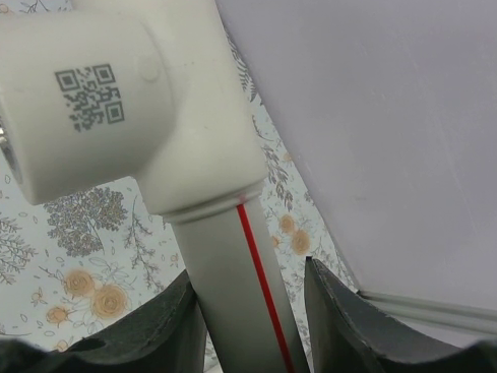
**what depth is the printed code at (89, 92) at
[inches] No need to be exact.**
3in

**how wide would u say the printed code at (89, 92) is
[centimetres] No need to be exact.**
1cm

